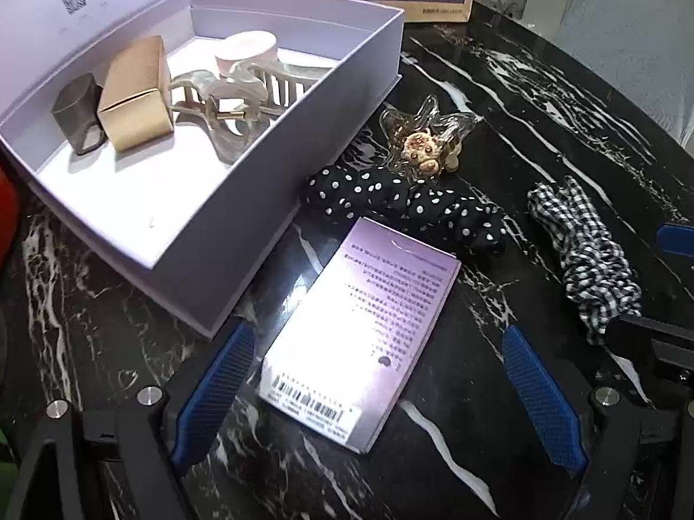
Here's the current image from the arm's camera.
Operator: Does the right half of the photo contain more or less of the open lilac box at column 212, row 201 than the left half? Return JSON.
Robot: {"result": "less"}
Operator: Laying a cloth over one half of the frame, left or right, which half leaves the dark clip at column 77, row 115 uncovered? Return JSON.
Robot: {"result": "right"}
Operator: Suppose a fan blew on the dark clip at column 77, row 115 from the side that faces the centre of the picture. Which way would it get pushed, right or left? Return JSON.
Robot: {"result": "left"}
